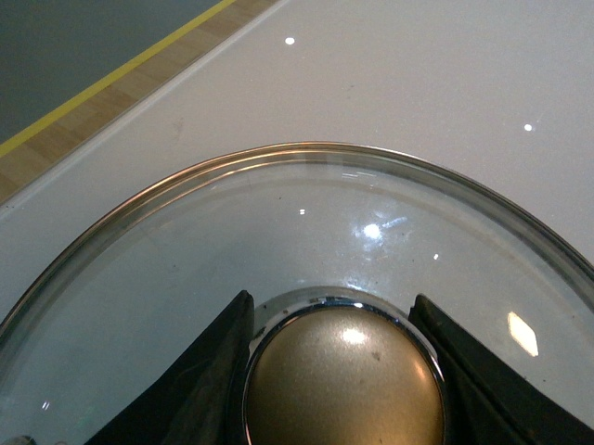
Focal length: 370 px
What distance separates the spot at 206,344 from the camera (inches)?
~3.0 in
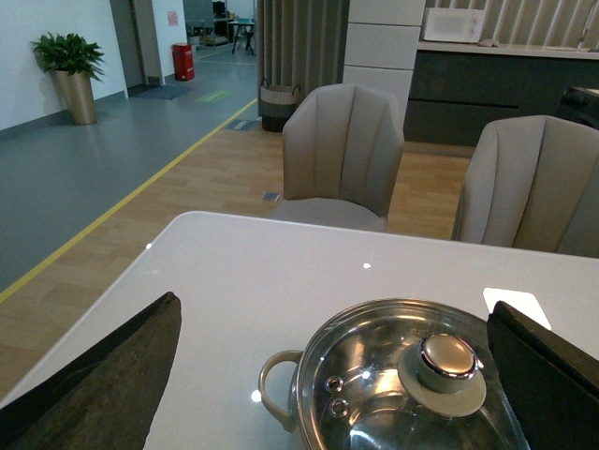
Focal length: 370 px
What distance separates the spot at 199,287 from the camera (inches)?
~25.8 in
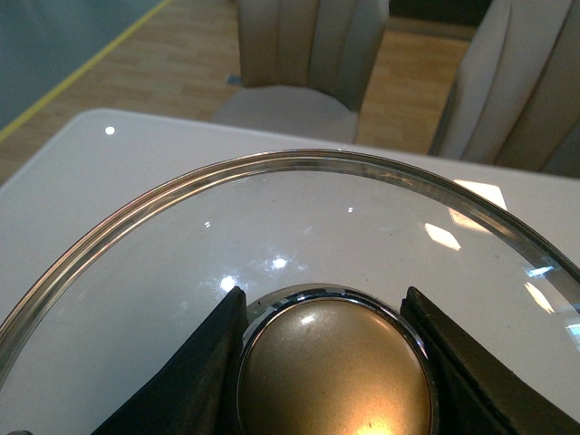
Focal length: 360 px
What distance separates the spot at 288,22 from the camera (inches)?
~46.9 in
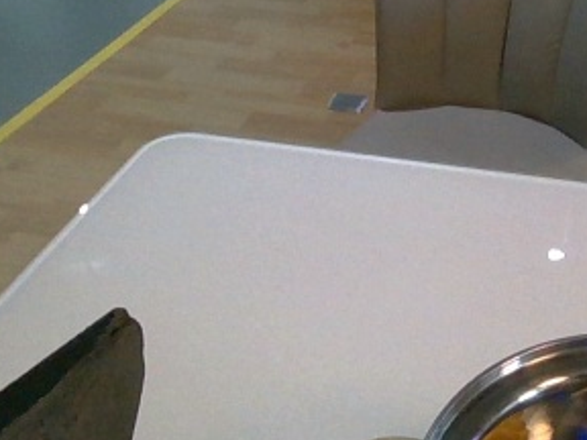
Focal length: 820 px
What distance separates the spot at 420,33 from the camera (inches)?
~59.7 in
